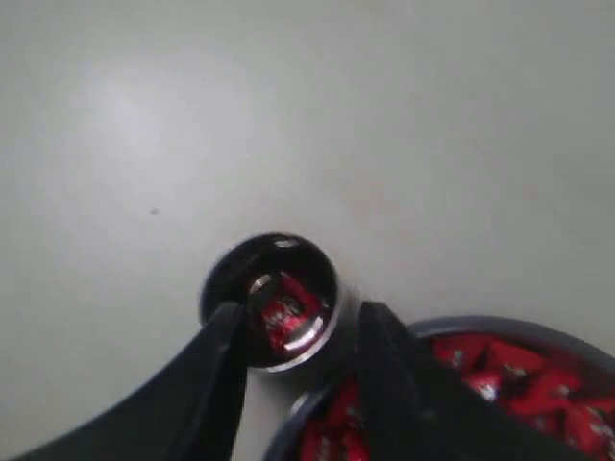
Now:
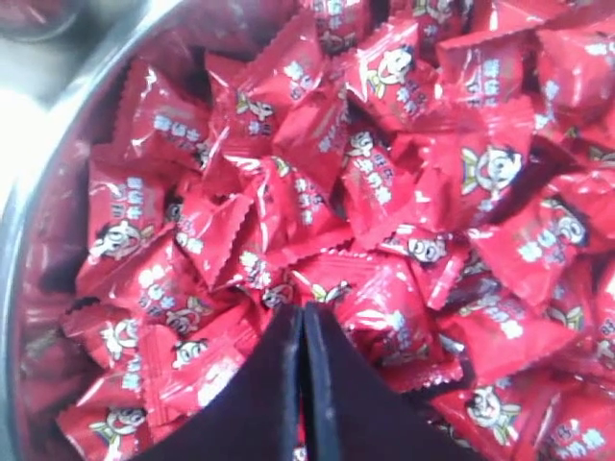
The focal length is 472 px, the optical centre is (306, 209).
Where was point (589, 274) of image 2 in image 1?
out of view
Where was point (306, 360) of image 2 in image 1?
on the gripper
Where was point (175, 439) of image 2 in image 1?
on the gripper
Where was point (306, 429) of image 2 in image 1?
on the gripper
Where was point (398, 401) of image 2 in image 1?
on the gripper
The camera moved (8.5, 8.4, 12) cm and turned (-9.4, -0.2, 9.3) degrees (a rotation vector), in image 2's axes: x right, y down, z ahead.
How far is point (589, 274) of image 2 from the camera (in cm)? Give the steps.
Same point in image 1: out of view, so can't triangulate
Estimated depth ≈ 12.8 cm
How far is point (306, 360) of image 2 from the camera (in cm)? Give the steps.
Same point in image 1: it moves with the camera, so can't triangulate
Estimated depth ≈ 9.5 cm
